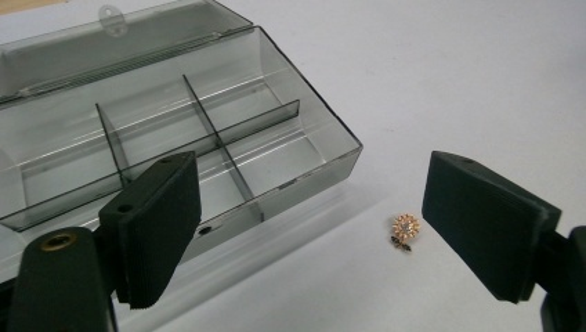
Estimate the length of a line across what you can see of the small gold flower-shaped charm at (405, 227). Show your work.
True size ≈ 2.0 cm
Endpoints: (398, 246), (411, 214)
Size in the image = sqrt((411 - 398)^2 + (246 - 214)^2) = 35 px
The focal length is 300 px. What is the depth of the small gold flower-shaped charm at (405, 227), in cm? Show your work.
Distance from the camera = focal length * true size / size in the image = 300 * 2.0 / 35 = 17.1 cm
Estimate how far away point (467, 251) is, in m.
0.086
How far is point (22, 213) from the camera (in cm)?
15.4
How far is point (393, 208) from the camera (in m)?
0.191
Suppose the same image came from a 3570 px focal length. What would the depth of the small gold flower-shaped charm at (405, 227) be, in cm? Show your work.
Distance from the camera = focal length * true size / size in the image = 3570 * 2.0 / 35 = 204.0 cm
